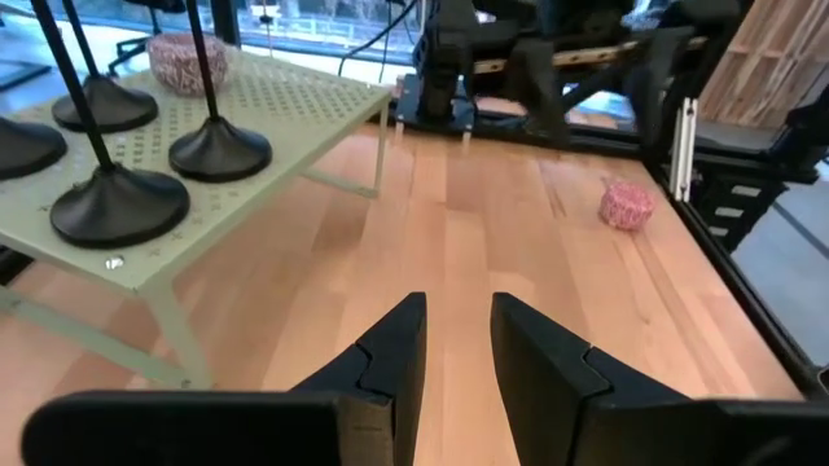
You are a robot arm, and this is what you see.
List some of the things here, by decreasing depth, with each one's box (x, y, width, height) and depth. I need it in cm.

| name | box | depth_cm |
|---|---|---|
| red and white bundle | [600, 181, 55, 49] | 52.9 |
| green perforated metal rack | [0, 50, 390, 337] | 37.9 |
| black round-base stand | [52, 75, 106, 58] | 31.7 |
| black round-base stand | [168, 116, 104, 67] | 28.5 |
| black round-base stand | [0, 118, 67, 62] | 26.6 |
| black round-base stand | [51, 164, 139, 85] | 23.0 |

